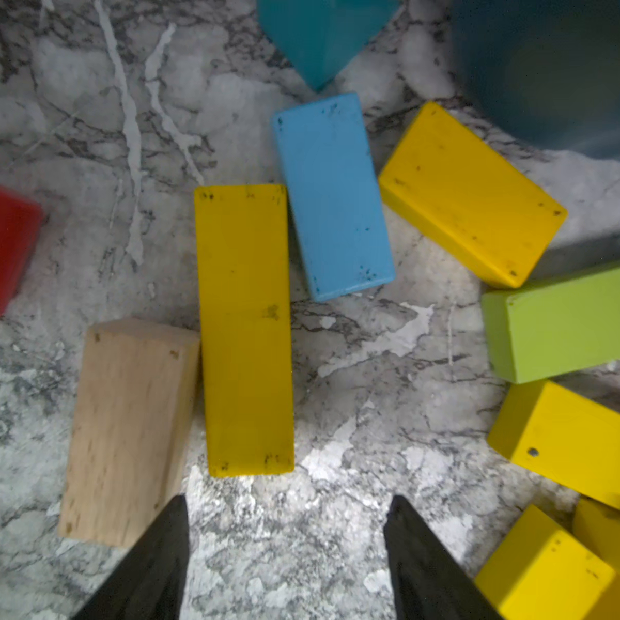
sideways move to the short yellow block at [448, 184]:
Right: 0.052 m.
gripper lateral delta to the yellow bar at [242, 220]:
Left: 0.012 m.
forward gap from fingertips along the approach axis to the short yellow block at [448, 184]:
0.053 m.
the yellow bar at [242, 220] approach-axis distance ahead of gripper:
0.046 m.
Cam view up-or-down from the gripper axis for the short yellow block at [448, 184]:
Up.
